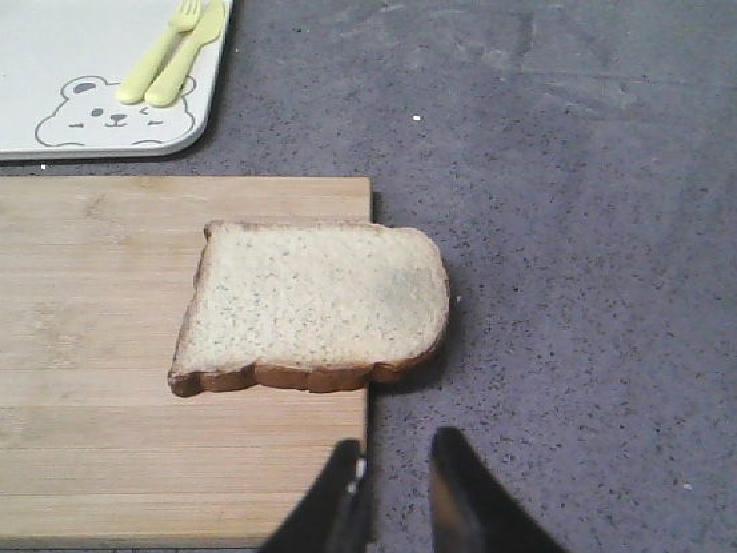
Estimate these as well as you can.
**Work out which of the white tray and the bread is closer to the camera.**
The bread.

**I'm wondering whether the bread is less wide than 19 centimetres.**
Yes.

